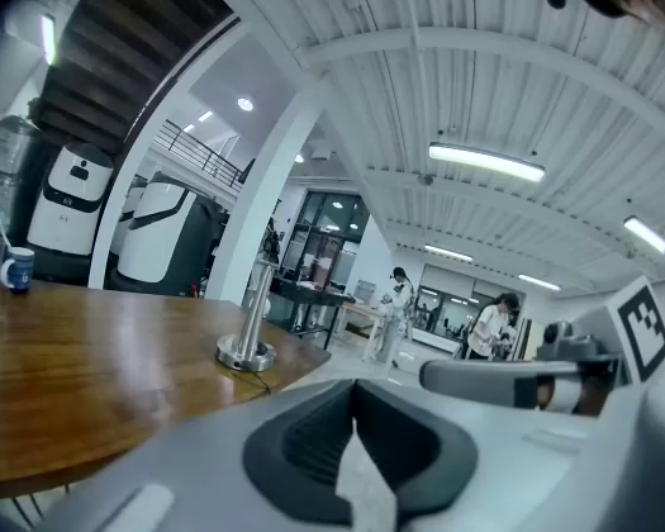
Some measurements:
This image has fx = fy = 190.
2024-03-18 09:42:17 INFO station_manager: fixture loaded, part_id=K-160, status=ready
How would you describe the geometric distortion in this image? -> The image shows strong wide-angle distortion, with straight structures appearing curved.
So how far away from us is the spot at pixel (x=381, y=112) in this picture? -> approximately 5.5 ft
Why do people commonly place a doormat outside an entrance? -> A doormat allows people to wipe dirt and moisture from their shoes before entering.
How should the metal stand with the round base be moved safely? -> Keep it upright and mind the cable.
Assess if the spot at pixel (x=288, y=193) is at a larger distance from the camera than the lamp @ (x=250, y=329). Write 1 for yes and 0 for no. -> 1
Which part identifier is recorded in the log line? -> The recorded part identifier is K-160.
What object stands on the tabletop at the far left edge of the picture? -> A blue and white mug
